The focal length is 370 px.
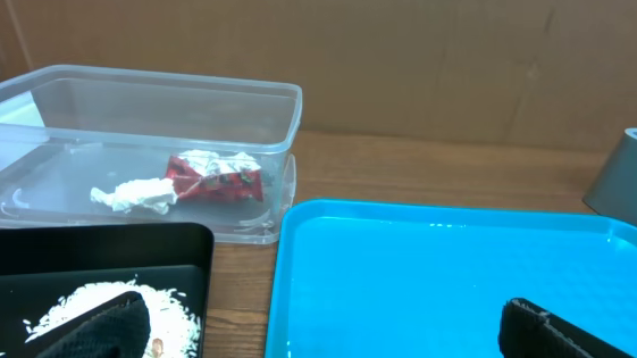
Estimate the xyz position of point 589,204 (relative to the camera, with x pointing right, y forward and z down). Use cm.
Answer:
(36.2, 48.0, 3.3)

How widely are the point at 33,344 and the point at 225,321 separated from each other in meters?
0.24

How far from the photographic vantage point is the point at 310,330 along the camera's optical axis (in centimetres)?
28.3

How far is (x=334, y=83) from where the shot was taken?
0.58 m

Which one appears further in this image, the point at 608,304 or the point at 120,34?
the point at 120,34

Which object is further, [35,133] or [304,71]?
[304,71]

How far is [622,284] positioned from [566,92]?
1.153 feet

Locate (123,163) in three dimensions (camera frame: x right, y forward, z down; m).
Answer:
(-0.178, 0.339, -0.014)

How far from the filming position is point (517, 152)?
60.8cm

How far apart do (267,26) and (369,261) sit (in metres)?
0.38

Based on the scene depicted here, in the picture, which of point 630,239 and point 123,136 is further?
point 630,239

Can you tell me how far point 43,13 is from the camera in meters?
0.54

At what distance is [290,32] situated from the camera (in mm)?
545

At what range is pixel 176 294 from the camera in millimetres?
303

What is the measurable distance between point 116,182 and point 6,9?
40.1cm

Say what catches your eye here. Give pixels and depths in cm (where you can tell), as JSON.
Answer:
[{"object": "large teal tray", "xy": [450, 283], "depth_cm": 33.6}, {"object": "red wrapper", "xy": [217, 179], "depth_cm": 34.7}, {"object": "black tray", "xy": [30, 255], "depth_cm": 30.9}, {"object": "clear tub", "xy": [268, 101]}]

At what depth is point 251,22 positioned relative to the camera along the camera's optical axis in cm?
53.9

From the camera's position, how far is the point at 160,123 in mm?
495
